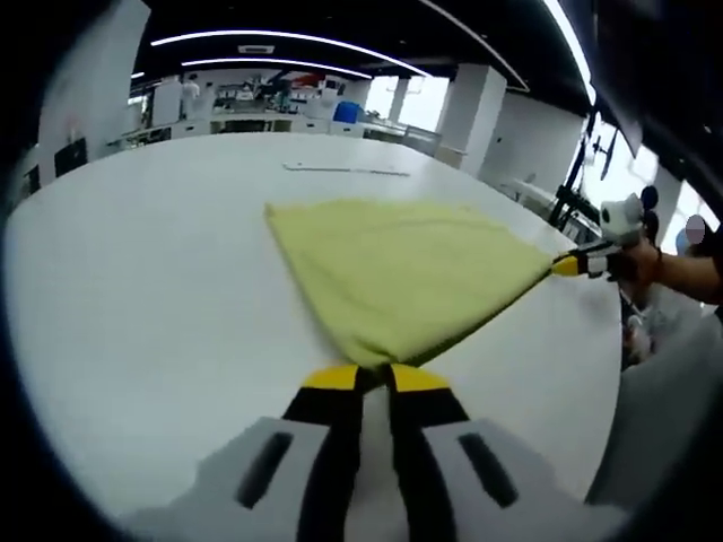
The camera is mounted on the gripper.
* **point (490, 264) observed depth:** 26 centimeters
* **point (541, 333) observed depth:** 19 centimeters
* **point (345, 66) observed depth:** 511 centimeters
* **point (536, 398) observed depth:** 13 centimeters
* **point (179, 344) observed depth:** 10 centimeters
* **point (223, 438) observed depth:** 7 centimeters
